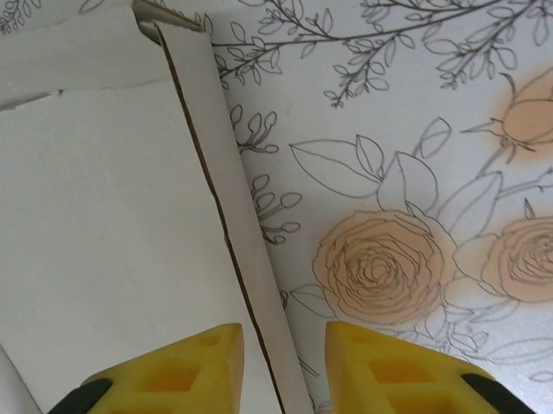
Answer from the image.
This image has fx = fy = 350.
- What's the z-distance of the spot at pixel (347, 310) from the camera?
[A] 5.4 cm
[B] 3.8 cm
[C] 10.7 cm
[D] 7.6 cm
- [C]
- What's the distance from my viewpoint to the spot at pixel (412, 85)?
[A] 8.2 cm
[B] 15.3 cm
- [A]
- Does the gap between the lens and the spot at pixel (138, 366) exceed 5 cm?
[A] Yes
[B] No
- [A]
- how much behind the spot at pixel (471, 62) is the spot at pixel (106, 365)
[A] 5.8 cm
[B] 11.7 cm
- [A]
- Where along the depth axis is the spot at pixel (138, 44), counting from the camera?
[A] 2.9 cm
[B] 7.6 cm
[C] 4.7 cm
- [B]
